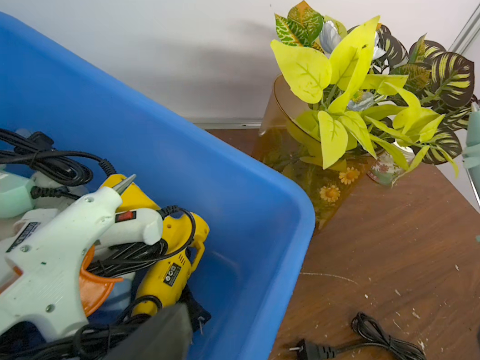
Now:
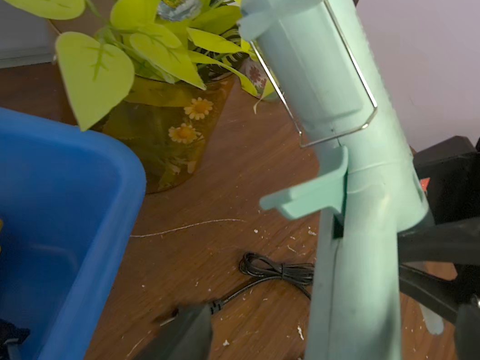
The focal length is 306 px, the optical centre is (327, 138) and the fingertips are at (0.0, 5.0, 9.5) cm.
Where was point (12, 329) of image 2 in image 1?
[202, 310]
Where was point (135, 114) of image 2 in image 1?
[297, 171]
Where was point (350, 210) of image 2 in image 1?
out of view
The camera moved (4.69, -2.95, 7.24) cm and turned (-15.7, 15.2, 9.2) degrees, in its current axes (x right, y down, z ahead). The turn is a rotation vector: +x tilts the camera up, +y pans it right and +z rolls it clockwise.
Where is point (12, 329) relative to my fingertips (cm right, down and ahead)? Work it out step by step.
In image 1: (202, 310)
Lens distortion: small
Without the rotation = (202, 310) rotated by (15.7, -15.2, -9.2) degrees = (142, 251)
Parallax in x = 142 − 12 = 130 px
Pixels from centre = 142 − 327 = -185 px
Depth = (focal length × move right − pixels from centre × move ahead) ÷ parallax = (306 × 4.69 − (-185) × 7.24) ÷ 130 = (1435.14 − (-1339.4)) ÷ 130 = 2774.54 ÷ 130 = 21.3 cm
Right of the camera ≈ -22.2 cm
Down from the camera ≈ 12.4 cm
Offset = (right, down, depth) − fingertips = (-22.2, 12.4, 21.3) − (0.0, 5.0, 9.5) = (-22.2, 7.4, 11.8) cm
Between the fingers? no
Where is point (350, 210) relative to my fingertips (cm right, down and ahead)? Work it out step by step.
In image 1: out of view, so can't triangulate
Depth ≈ 11.6 cm
Right of the camera ≈ 0.9 cm
Down from the camera ≈ 2.5 cm
Offset = (right, down, depth) − fingertips = (0.9, 2.5, 11.6) − (0.0, 5.0, 9.5) = (0.9, -2.5, 2.1) cm
Between the fingers? no
